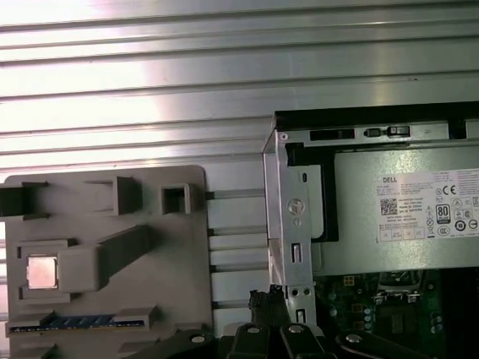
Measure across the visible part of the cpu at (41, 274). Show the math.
Actual size: about 3.3 cm
Edges: (41, 256), (41, 288)
Size in pixels = 288 - 256 = 32 px
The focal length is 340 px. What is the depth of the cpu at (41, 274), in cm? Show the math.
Depth = focal length * actual size / size in pixels = 340 * 3.3 / 32 = 35.1 cm
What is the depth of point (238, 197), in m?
0.367
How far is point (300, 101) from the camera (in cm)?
37.1
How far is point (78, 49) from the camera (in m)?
0.373
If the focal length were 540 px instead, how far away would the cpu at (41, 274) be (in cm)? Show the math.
Depth = focal length * actual size / size in pixels = 540 * 3.3 / 32 = 55.7 cm
